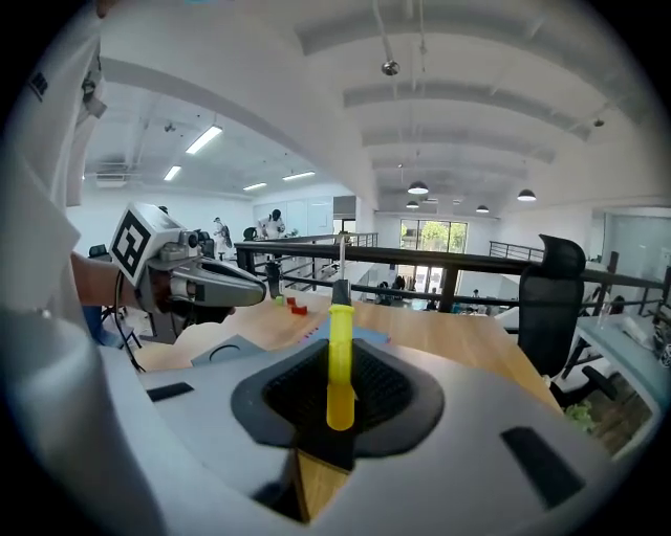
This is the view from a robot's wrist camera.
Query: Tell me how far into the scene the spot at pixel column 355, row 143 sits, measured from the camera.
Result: About 3.37 m
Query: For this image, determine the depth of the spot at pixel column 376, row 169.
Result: About 4.93 m
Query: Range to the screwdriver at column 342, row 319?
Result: About 0.11 m
